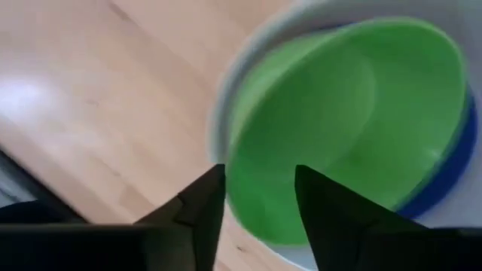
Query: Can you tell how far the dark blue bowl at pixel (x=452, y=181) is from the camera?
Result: 6.3 inches
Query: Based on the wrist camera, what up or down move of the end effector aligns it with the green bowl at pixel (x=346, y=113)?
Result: 0.5 inches up
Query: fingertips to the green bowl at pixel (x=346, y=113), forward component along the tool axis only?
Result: 2.2 inches
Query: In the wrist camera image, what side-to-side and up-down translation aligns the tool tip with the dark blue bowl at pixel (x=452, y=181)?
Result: 5.1 inches to the right; 1.2 inches down
